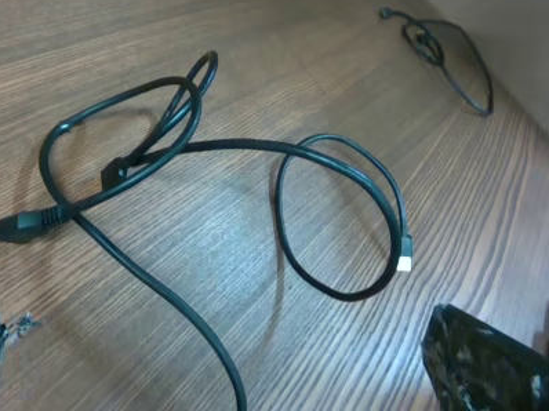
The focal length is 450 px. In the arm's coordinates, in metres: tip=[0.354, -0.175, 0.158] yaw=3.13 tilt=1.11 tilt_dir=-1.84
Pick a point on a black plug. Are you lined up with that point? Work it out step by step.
Black plug: pixel (17, 229)
Going straight down, the gripper lands at: (58, 402)
Gap right in the image ≈ -0.041 m
Gap up in the image ≈ 0.080 m
Image right, in the arm's axes = (cos(yaw), sin(yaw)) = (cos(3.13), sin(3.13)) = (-1.000, 0.012)
Image up, in the arm's axes = (-sin(yaw), cos(yaw)) = (-0.012, -1.000)
Move = gap right × image right + gap up × image up = -0.041 × (-1.000, 0.012) + 0.080 × (-0.012, -1.000) = (0.040, -0.080) m
Goal = tip + move = (0.354, -0.175) + (0.040, -0.080) = (0.394, -0.255) m
Length of the move = √(0.040² + (-0.080)²) = 0.089 m
Lined up (within 0.02 m)? 0.089 ≥ 0.02, so no
